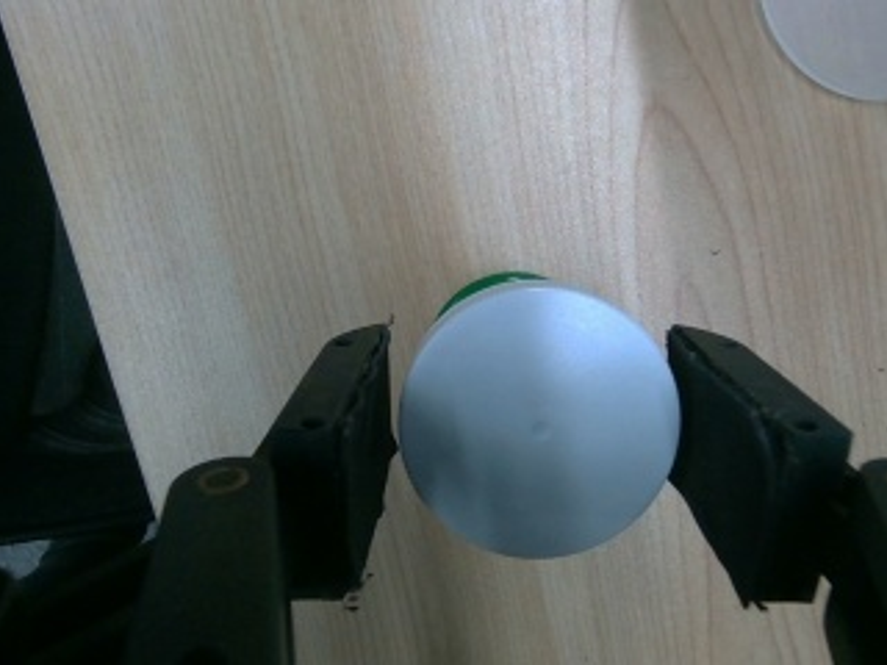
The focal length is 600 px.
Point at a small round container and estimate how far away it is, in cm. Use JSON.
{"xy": [539, 408], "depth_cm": 7.8}
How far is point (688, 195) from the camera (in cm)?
13.3
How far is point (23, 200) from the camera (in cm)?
19.9
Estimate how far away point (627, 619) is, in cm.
14.6
